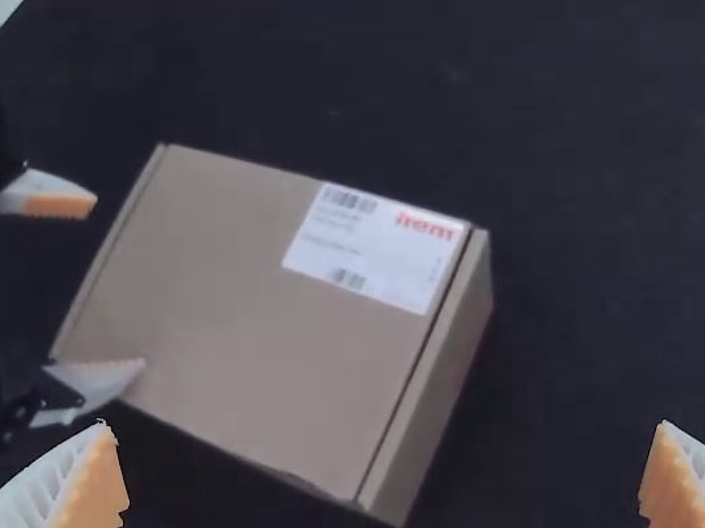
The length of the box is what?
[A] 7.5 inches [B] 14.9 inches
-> A
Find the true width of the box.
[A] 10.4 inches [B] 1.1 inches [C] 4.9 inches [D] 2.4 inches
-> C
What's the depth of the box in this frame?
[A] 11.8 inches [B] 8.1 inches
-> A
